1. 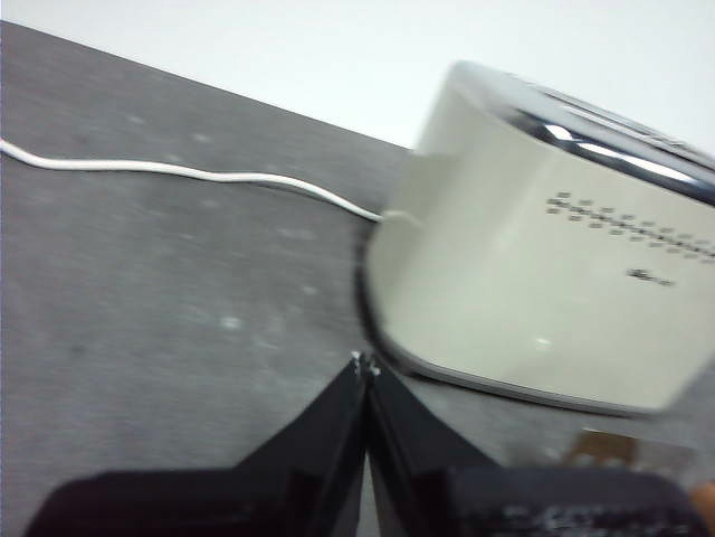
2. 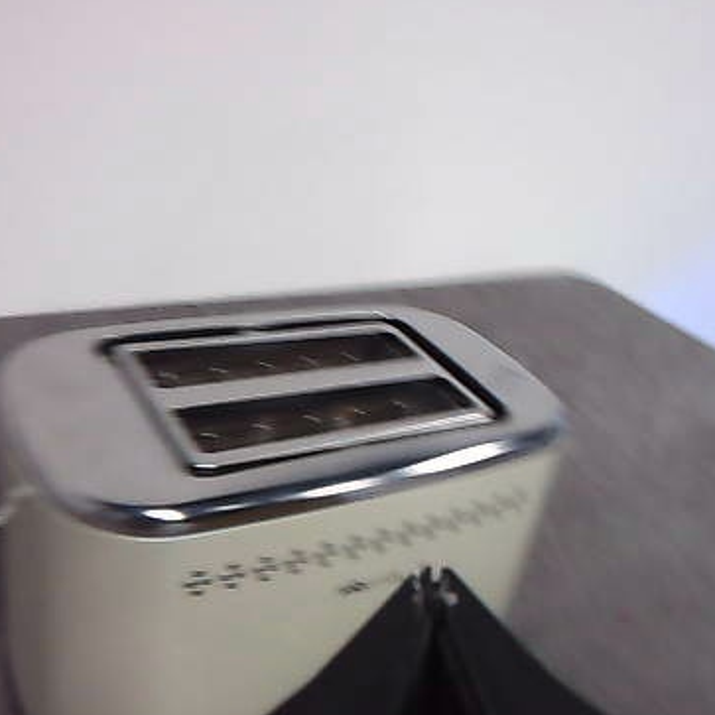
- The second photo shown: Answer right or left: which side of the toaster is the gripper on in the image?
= right
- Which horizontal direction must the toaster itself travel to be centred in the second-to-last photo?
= left
